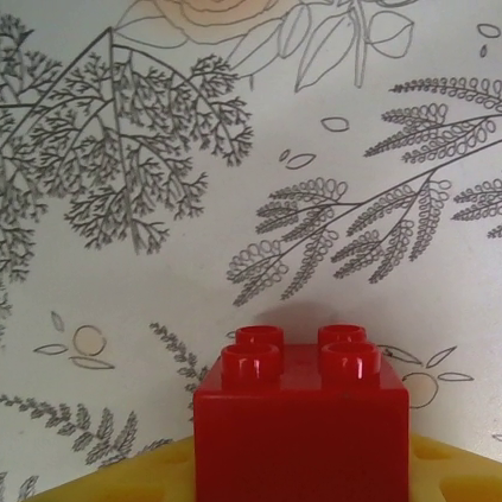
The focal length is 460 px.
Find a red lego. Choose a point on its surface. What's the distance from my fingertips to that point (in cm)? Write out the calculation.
Where the fingertips would meet: at (301, 454), depth ≈ 9.4 cm
Red lego: at (303, 424), depth ≈ 6.8 cm
Forward = object depth − fingertip depth = 6.8 − 9.4 = -2.6 cm
Right of the fingertips ≈ 0.0 cm
Down from the fingertips ≈ -1.4 cm
Distance = √(forward² + right² + down²) = √((-2.6)² + 0.0² + (-1.4)²) = 3.0 cm
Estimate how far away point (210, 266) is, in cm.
10.0
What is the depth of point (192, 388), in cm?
10.3
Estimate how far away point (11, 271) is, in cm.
10.5
